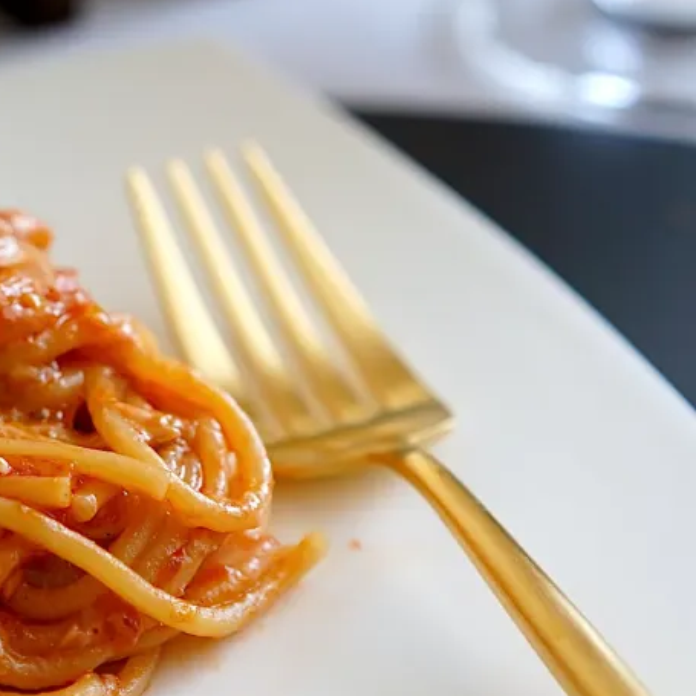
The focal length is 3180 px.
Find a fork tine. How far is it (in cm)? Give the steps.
Location: (285, 299)
Edges: (208, 152), (349, 421)
Apparent size = √((349 − 208)² + (421 − 152)²) = 304 px
Physical size ≈ 4.2 cm
Depth = focal length × physical size / apparent size = 3180 × 4.2 / 304 = 43.9 cm
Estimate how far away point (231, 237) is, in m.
0.458
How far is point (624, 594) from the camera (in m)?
0.393
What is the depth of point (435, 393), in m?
0.428
